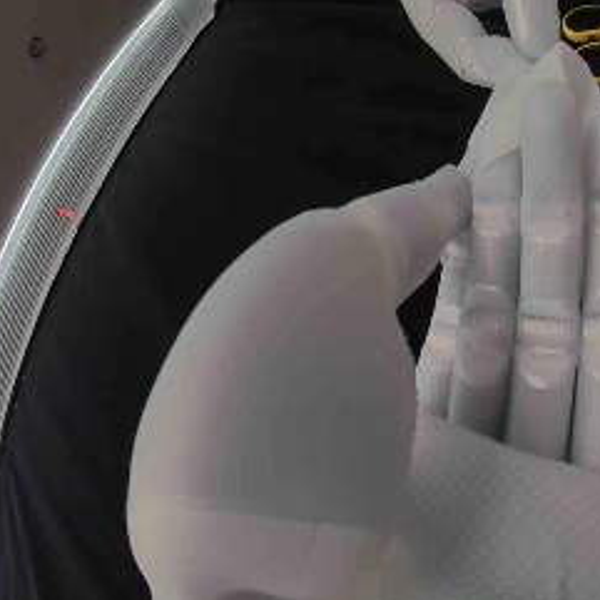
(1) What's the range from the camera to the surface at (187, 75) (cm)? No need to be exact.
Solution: 119 centimeters
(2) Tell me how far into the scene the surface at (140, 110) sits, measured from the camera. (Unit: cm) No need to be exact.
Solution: 120 centimeters
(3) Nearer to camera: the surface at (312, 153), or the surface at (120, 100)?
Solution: The surface at (312, 153)
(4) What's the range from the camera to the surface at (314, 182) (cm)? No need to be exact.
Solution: 79 centimeters
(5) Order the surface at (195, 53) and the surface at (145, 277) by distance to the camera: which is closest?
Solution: The surface at (145, 277)
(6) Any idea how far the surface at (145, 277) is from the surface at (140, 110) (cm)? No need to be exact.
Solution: 64 centimeters
